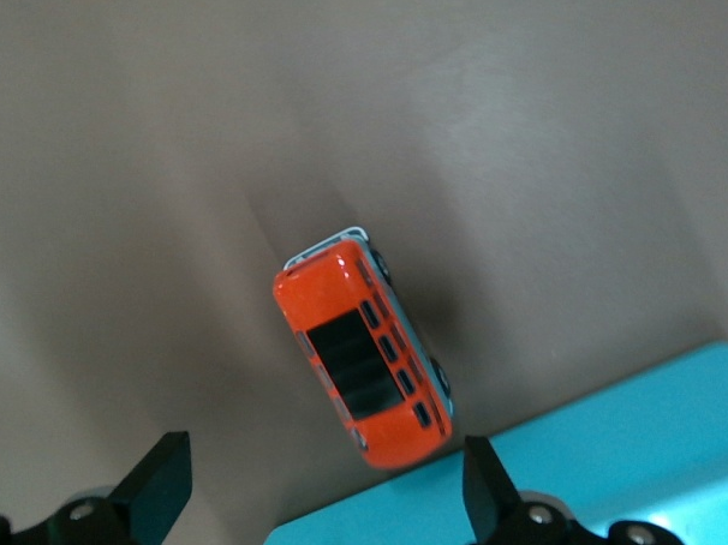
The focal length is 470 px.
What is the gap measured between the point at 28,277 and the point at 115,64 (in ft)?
0.47

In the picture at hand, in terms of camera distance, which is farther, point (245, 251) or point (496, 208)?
point (245, 251)

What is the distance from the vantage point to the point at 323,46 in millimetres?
238

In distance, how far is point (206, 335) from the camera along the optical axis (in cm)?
27.7

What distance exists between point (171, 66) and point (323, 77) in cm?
8.5

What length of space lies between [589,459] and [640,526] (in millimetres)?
111

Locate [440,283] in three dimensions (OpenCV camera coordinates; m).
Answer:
(0.041, 0.006, 0.253)

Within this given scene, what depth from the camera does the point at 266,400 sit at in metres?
0.28

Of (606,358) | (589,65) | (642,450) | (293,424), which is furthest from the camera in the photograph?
(293,424)

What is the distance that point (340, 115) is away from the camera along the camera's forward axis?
0.24 m

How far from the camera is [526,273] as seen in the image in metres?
0.25

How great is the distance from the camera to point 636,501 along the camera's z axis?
16.2 centimetres

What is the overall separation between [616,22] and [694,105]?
0.05m

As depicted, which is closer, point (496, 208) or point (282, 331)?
point (496, 208)

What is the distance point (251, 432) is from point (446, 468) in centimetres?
11.9

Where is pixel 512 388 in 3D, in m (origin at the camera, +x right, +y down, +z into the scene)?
(0.083, 0.065, 0.258)

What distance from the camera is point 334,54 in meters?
0.24

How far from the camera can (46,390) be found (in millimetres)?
299

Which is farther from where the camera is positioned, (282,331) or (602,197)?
(282,331)

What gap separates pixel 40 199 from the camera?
275 millimetres

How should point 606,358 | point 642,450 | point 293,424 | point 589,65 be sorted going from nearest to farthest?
point 642,450, point 589,65, point 606,358, point 293,424

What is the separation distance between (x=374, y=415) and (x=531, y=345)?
0.10 m

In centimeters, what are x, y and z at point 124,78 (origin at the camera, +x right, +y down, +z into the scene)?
(-13.2, -10.7, 25.5)
